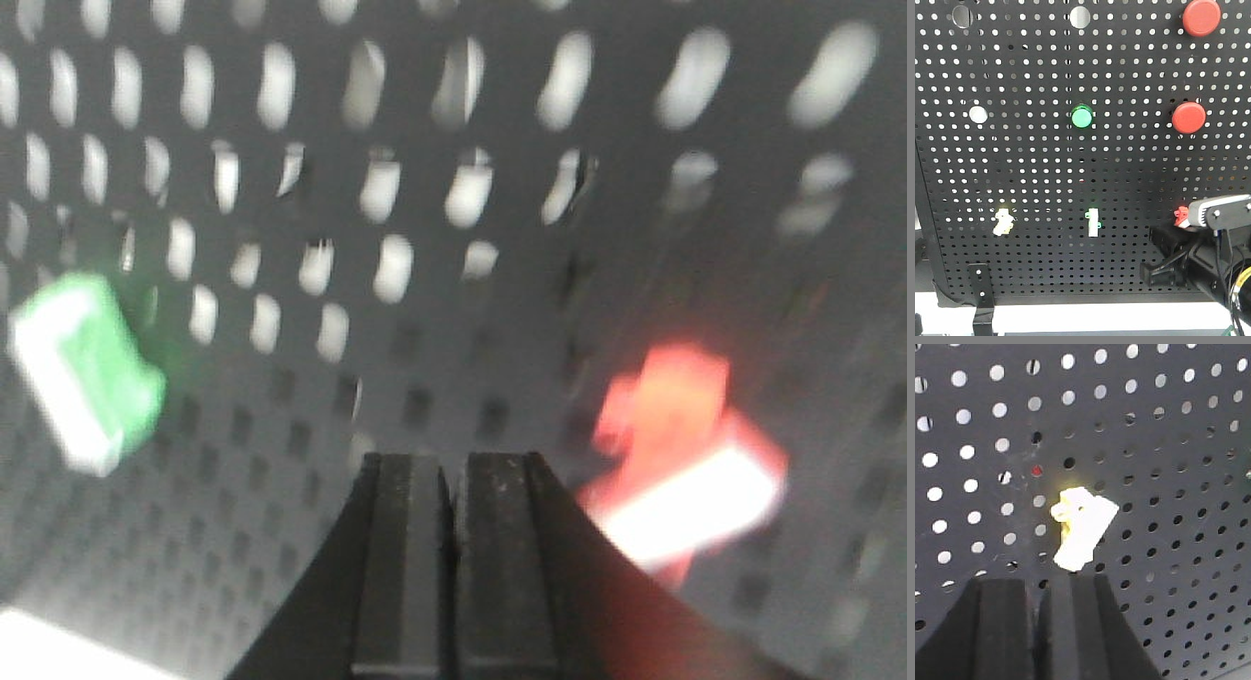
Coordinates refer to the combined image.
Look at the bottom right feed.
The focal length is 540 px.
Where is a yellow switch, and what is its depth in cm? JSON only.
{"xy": [1082, 524], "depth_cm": 24.9}
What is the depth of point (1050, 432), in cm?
24.1
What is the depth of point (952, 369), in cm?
21.3
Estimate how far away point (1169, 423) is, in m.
0.264
